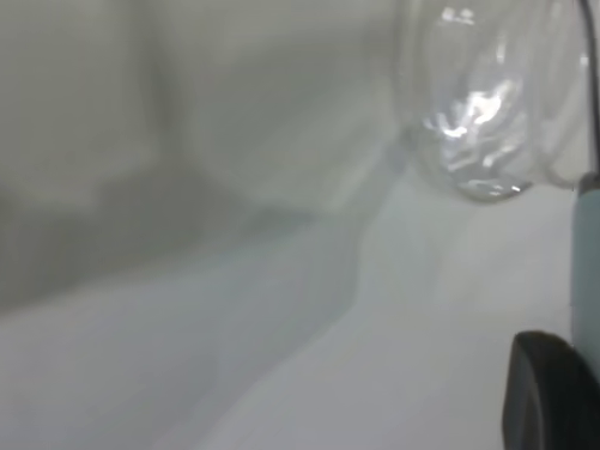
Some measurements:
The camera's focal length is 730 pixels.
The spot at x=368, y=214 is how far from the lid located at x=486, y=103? 43 millimetres
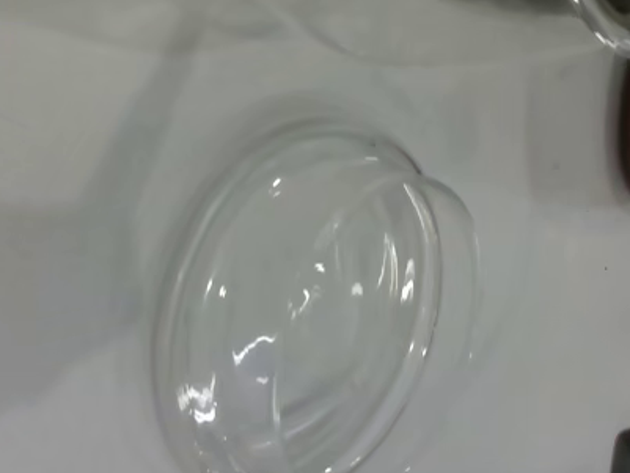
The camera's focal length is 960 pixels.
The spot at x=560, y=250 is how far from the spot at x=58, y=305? 190 millimetres
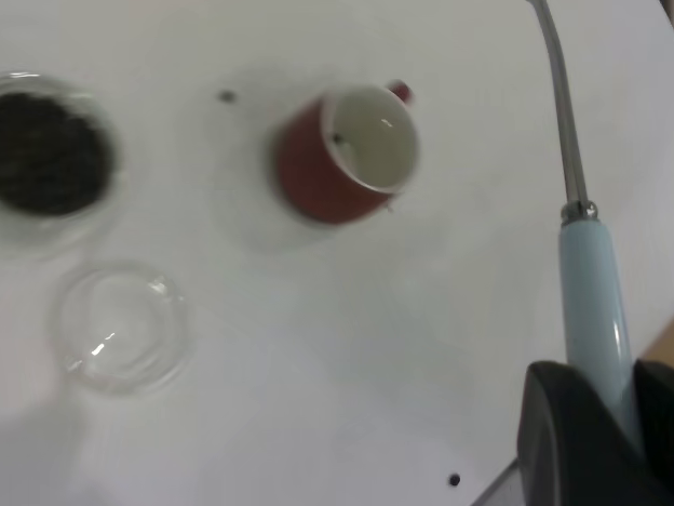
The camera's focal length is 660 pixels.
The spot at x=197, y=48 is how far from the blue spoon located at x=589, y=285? 419 millimetres
